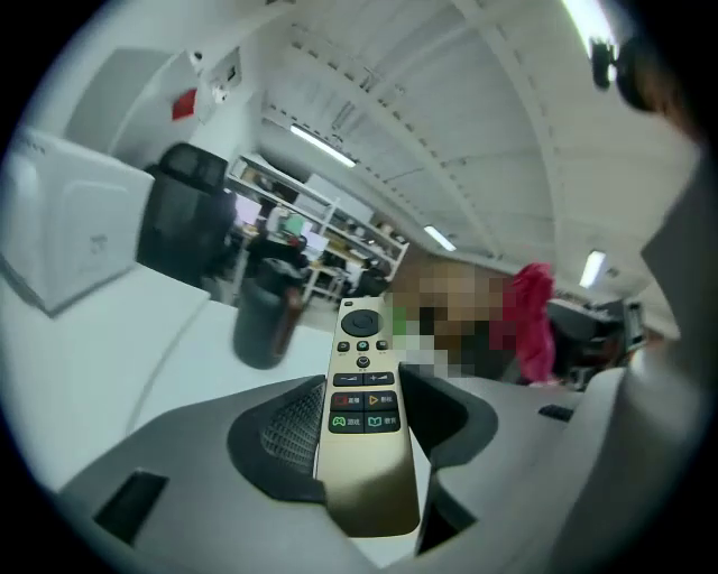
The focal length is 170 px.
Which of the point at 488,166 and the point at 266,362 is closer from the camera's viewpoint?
the point at 266,362

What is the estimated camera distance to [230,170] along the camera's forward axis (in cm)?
194.4

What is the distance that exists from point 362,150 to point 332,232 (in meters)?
1.596

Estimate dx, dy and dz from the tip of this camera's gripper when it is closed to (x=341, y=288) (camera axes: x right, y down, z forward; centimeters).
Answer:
(-37.4, 4.0, 304.9)

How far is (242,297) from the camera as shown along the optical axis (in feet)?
0.914

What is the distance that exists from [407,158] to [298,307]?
2943 mm

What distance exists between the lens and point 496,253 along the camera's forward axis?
3.480m

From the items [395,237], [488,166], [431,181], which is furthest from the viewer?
[395,237]

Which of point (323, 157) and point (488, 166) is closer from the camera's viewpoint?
point (488, 166)

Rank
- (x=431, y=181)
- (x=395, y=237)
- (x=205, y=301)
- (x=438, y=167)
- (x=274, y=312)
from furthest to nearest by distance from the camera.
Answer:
(x=395, y=237) → (x=431, y=181) → (x=438, y=167) → (x=205, y=301) → (x=274, y=312)

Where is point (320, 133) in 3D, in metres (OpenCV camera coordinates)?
(-0.716, -2.639, 2.353)

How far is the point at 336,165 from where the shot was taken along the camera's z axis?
3.045 metres

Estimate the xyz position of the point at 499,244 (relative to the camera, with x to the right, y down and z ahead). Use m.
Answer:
(3.183, -0.892, 3.197)

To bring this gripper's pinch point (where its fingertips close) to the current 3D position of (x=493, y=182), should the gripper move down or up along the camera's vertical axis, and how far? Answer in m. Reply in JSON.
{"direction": "up", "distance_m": 1.465}

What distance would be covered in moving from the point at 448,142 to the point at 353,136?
4.796 ft

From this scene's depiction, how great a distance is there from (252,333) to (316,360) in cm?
20.5

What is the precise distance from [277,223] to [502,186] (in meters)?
2.835

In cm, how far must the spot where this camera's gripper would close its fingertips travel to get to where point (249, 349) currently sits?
28.9

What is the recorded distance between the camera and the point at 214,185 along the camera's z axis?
0.555 m

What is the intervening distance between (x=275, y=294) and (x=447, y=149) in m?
2.591

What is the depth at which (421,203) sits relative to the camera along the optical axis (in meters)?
3.418

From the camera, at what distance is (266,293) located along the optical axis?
274 millimetres

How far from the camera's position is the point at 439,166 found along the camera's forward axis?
2032 mm

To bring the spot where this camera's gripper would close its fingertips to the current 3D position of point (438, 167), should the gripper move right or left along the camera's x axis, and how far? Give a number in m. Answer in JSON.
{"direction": "right", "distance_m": 1.106}

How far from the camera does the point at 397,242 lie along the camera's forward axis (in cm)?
374.0

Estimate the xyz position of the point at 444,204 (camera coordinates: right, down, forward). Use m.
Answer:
(1.674, -1.587, 3.005)

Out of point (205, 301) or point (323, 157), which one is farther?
point (323, 157)
